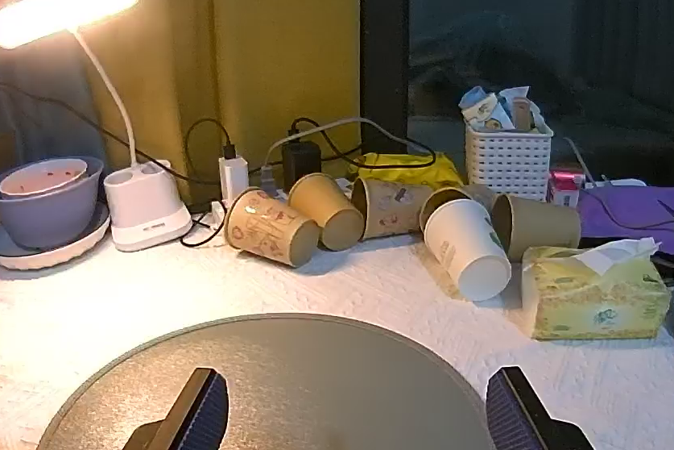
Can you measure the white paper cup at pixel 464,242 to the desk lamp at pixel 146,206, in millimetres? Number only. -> 393
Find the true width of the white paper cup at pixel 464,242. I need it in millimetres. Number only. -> 58
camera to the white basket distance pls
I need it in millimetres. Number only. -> 567
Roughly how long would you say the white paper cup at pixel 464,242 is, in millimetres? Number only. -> 101
